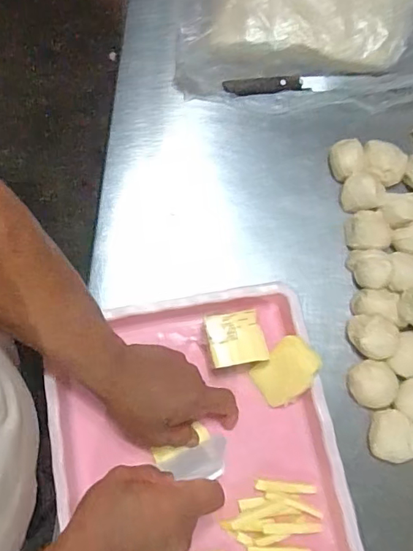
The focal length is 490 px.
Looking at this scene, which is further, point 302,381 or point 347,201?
point 347,201

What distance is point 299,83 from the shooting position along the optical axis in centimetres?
61.1

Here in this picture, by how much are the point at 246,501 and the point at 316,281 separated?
244mm

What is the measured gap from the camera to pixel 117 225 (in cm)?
57.5

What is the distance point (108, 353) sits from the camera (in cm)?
41.6

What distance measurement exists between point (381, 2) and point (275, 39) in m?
0.136

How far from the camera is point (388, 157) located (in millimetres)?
585

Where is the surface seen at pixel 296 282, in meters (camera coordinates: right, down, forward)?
(0.098, 0.005, 0.574)

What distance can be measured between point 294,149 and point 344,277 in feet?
0.532

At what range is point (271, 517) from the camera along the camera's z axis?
50.6cm

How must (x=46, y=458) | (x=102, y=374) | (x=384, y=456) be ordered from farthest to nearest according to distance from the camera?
(x=384, y=456) > (x=46, y=458) > (x=102, y=374)

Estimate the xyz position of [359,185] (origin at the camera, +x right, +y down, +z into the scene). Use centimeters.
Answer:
(17.0, -10.5, 57.9)

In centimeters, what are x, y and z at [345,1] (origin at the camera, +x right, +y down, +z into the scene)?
(16.1, -32.6, 58.5)

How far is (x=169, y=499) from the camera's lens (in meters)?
0.394

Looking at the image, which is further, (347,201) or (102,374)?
(347,201)

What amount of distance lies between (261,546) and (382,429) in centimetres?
16.4

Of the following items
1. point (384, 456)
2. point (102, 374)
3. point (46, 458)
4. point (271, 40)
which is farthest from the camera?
point (271, 40)

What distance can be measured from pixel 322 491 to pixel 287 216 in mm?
295

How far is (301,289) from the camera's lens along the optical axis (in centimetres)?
57.2

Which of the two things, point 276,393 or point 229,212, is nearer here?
point 276,393

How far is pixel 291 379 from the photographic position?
1.696 ft

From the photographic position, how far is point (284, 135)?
59.9 cm

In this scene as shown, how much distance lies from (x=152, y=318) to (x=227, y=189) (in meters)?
0.182
